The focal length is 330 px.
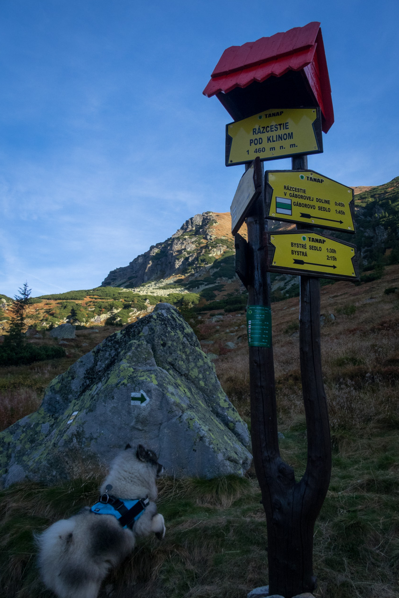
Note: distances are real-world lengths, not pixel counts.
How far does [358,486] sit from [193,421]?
7.04ft

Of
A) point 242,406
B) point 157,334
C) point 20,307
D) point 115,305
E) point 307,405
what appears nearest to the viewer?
point 307,405

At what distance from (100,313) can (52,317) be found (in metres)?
7.59

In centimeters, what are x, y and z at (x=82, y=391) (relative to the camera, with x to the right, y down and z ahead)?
(-203, 161, 563)

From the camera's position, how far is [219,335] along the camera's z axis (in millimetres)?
26527

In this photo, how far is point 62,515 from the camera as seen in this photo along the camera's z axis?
367 cm

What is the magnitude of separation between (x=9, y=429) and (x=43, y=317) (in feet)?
171

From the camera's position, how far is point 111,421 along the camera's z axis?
14.2 ft

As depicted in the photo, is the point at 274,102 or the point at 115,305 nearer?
the point at 274,102

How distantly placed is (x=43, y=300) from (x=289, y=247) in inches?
2833

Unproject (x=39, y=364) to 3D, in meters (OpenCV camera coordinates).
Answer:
(-9.32, 3.86, 19.02)

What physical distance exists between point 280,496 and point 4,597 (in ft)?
8.42

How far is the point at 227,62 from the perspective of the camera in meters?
3.42

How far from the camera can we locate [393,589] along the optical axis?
242 centimetres

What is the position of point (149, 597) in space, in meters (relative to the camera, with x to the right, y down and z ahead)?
(-0.41, 2.43, 2.65)

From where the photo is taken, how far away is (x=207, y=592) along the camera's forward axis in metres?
2.57

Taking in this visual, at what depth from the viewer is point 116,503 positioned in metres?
2.87

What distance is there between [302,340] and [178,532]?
7.55ft

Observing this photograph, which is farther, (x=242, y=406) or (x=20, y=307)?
(x=20, y=307)

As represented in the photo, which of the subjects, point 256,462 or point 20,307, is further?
point 20,307

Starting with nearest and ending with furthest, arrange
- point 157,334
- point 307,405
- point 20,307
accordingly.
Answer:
point 307,405 → point 157,334 → point 20,307

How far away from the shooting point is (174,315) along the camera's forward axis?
6268 mm

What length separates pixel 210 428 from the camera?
16.0 ft
